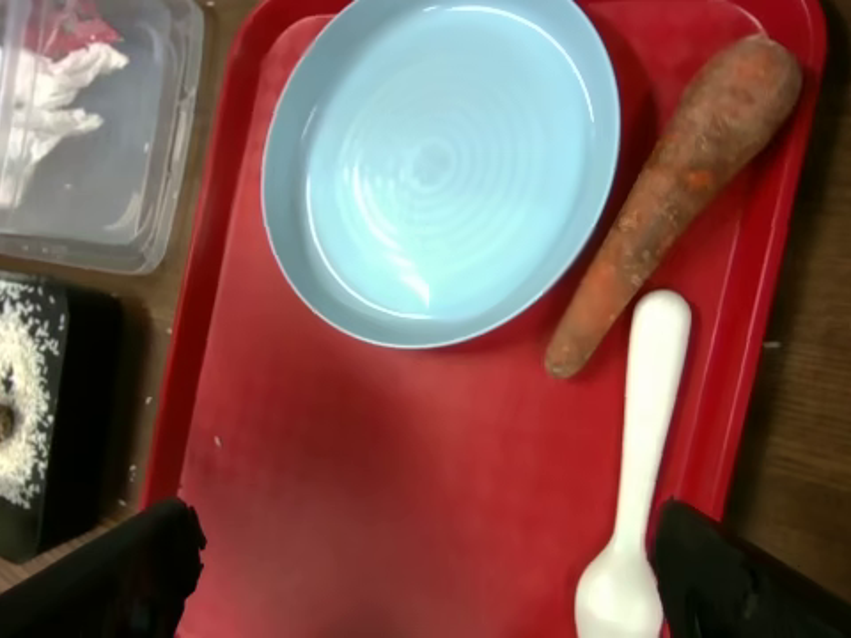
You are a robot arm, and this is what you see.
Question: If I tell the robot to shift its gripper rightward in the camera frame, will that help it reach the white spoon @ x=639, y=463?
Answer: Yes

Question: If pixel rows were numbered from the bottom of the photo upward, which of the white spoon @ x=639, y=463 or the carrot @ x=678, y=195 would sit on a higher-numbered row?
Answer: The carrot

